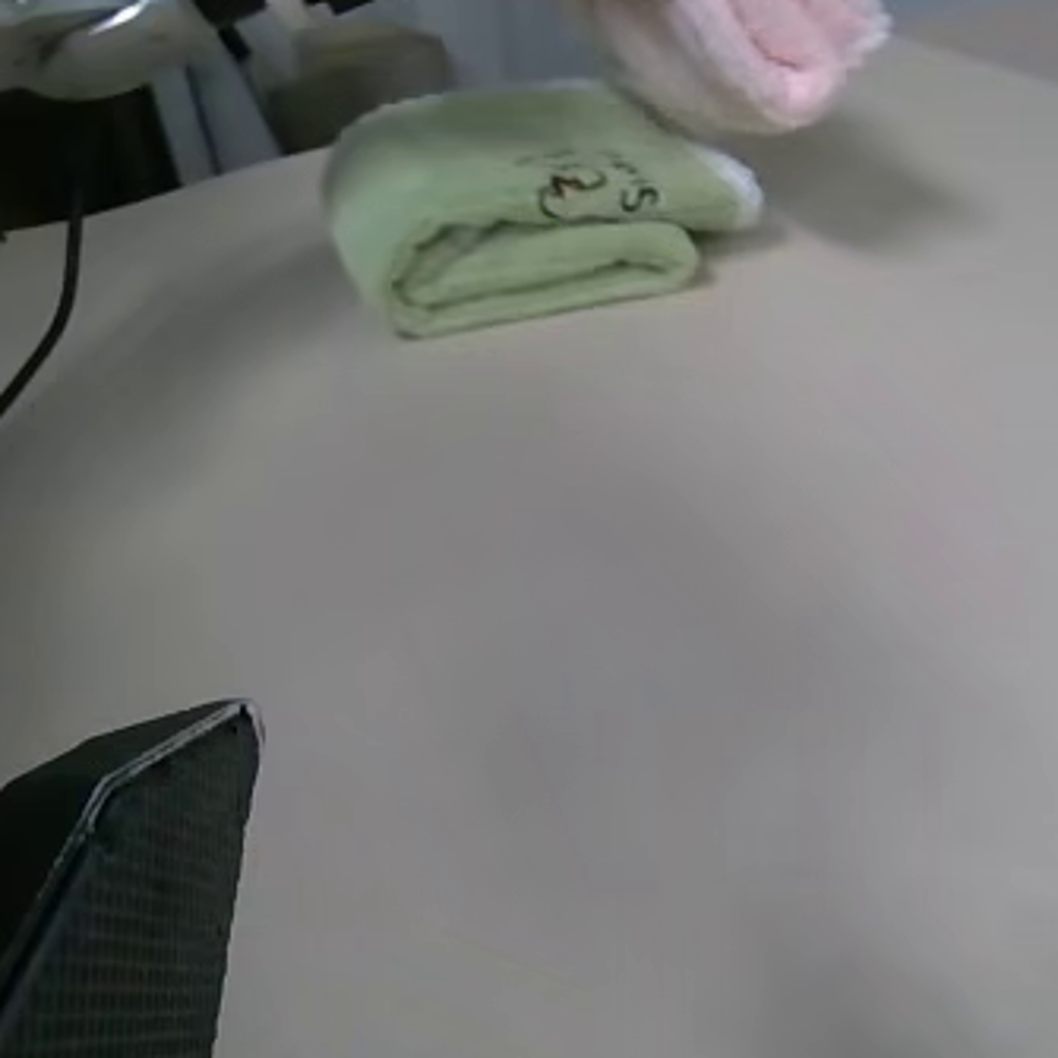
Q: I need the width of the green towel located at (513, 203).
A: Something like 15.8 cm.
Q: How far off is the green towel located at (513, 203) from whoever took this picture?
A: 45.8 cm or so.
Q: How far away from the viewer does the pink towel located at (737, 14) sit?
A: 41.7 cm from the camera.
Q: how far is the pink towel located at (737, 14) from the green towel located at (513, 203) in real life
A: Around 10.1 cm, point to point.
